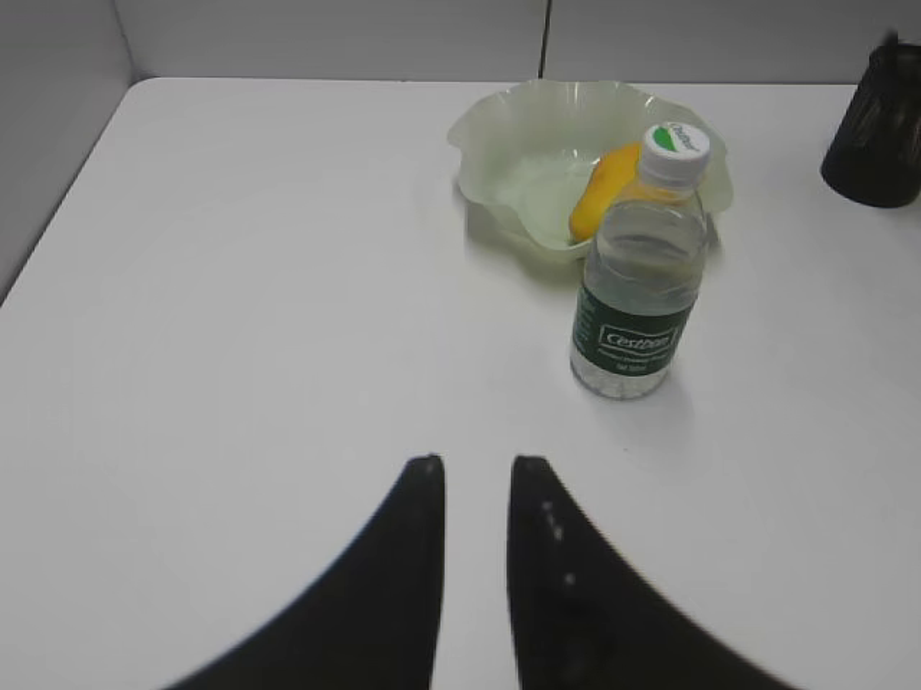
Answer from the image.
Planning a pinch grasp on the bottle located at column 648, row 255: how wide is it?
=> 5.8 centimeters
